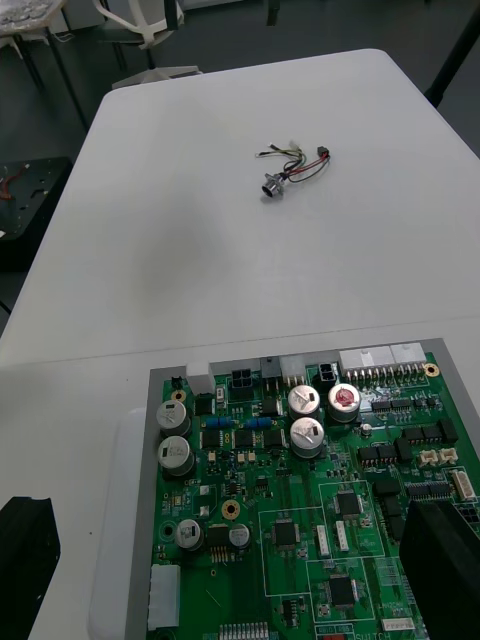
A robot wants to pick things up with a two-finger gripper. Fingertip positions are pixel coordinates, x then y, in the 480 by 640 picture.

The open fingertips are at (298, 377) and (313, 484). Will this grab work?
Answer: Yes

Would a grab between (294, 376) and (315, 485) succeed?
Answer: Yes

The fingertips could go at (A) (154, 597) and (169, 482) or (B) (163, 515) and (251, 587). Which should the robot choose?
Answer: B

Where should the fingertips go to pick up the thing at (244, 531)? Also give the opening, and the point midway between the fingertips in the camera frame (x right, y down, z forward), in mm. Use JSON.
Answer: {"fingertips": [[211, 580], [219, 502]], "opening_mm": 34, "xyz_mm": [-9, 108, 194]}

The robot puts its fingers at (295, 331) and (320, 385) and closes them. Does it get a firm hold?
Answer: No

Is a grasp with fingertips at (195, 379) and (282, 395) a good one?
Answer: No

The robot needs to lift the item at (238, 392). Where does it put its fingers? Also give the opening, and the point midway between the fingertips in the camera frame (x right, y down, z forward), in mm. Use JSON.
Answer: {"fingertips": [[235, 359], [259, 417]], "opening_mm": 43, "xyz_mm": [8, 41, 244]}

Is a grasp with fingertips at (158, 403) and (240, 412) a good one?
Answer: No

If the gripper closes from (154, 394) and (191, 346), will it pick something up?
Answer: No

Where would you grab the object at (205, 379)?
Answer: [[178, 381], [230, 390]]

